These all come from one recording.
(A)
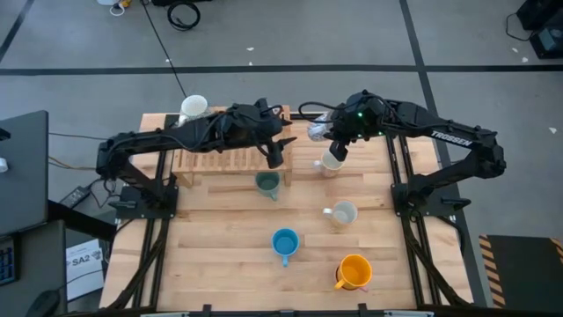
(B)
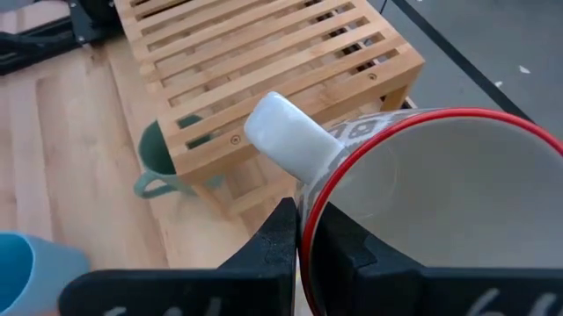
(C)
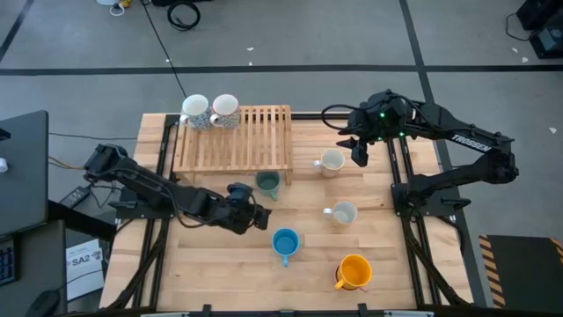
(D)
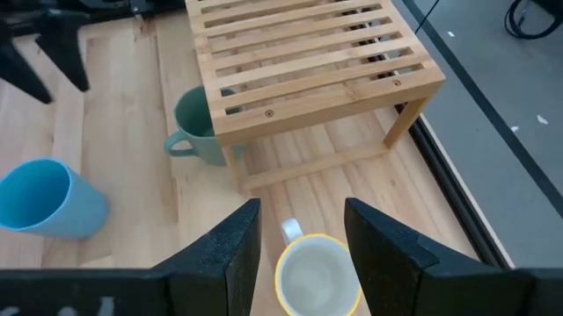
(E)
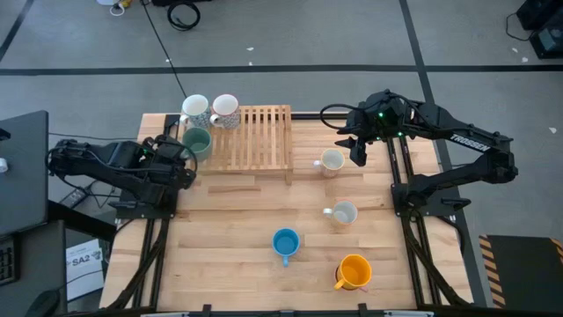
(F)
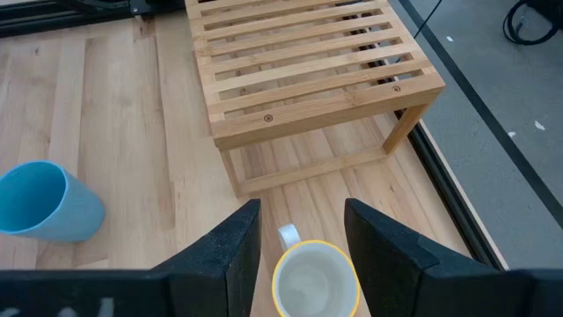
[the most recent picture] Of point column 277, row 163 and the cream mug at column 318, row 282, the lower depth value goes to the cream mug at column 318, row 282.
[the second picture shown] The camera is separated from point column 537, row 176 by 96 mm.
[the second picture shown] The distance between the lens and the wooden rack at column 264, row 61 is 292 mm.
